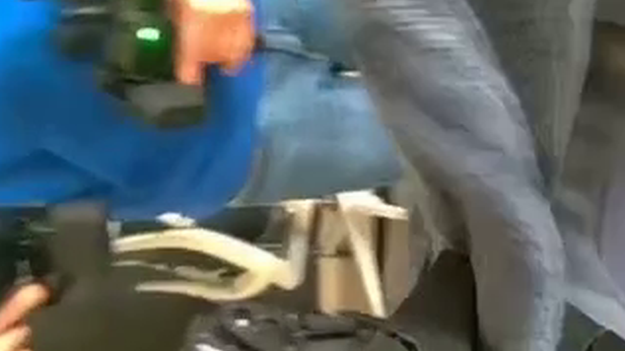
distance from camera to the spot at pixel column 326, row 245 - 218 cm
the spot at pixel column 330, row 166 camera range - 92 cm
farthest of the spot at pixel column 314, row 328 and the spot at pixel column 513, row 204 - the spot at pixel column 314, row 328
